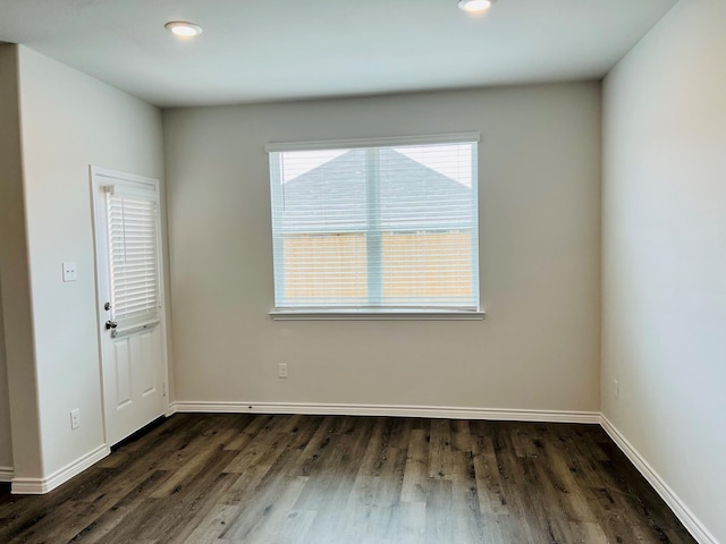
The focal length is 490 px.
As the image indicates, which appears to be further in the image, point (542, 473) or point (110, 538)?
point (542, 473)

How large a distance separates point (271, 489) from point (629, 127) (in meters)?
3.10

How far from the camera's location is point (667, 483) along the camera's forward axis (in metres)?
2.59

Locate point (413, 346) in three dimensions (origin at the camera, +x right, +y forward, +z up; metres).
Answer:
(0.40, 3.94, -0.60)

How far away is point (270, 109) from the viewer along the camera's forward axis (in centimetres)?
402

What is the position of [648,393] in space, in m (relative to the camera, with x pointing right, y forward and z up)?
(1.65, 2.83, -0.70)

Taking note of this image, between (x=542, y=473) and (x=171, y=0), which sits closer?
(x=171, y=0)

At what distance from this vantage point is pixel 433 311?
3885mm

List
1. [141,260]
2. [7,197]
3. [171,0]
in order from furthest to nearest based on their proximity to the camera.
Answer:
1. [141,260]
2. [7,197]
3. [171,0]

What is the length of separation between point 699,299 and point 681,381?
46cm

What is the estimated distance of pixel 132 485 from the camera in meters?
2.94

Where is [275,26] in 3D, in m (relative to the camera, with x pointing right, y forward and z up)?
(-0.46, 2.58, 1.29)

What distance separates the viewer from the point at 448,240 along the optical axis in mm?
3875

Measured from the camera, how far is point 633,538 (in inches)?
90.3

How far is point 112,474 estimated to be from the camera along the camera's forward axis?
3.10 meters

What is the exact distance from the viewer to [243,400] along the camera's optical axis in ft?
13.8

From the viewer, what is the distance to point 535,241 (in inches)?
147

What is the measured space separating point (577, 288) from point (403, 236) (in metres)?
1.38

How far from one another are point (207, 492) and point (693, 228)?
2899 mm

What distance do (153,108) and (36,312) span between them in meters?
1.99

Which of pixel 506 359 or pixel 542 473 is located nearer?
pixel 542 473

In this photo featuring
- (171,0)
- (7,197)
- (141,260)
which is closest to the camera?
(171,0)

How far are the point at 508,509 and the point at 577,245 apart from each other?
2.01m
